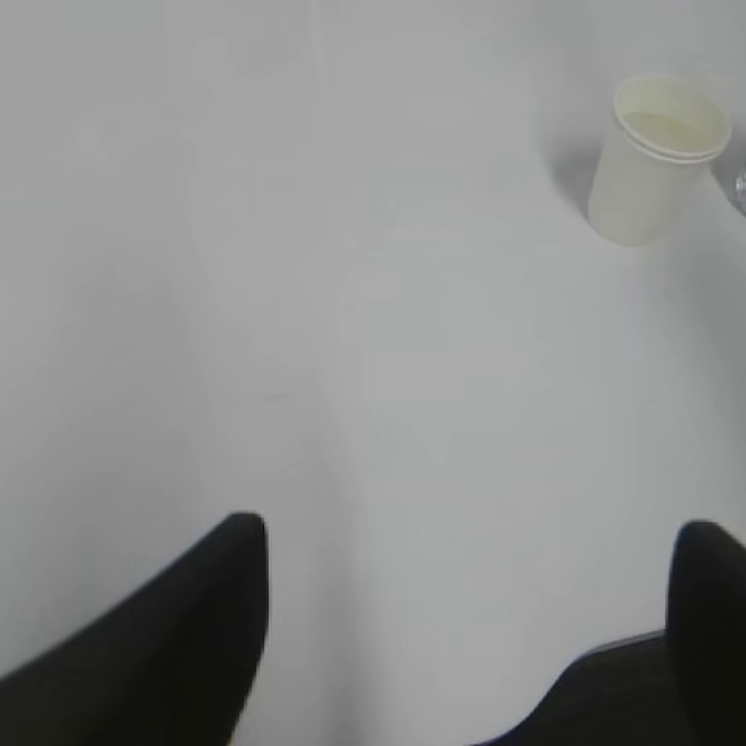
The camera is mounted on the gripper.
Exceeds 100 mm in width: the cup at column 669, row 128? (yes/no)
No.
How far into the scene is the cup at column 669, row 128, counting from the camera?
445 mm or so.
Need the cup at column 669, row 128's length.
99 mm or so.
